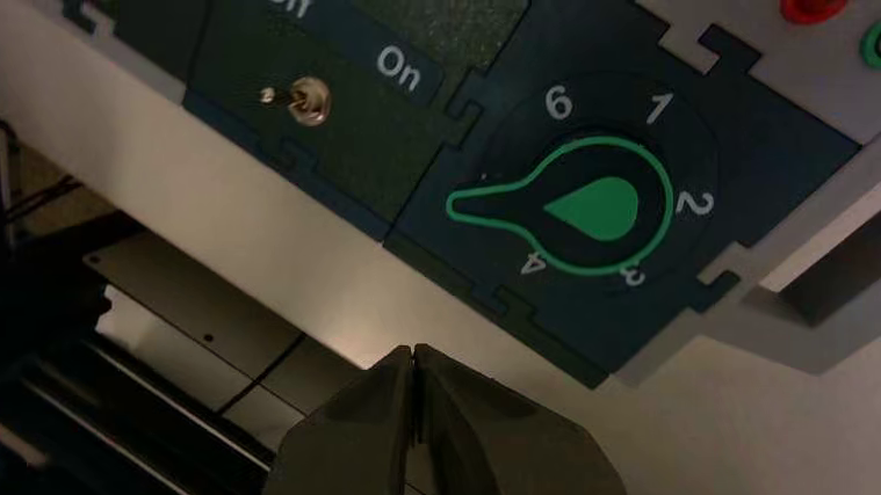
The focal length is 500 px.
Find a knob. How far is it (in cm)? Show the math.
Pixel: (606, 206)
Endpoints: (542, 159), (594, 276)
Apparent size = √((594 − 542)² + (276 − 159)²) = 128 px
Real size ≈ 4.0 cm
Depth = focal length × real size ÷ apparent size = 500 × 4.0 ÷ 128 = 15.6 cm
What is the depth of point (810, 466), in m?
0.263
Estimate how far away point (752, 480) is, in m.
0.277
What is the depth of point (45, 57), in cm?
31.0
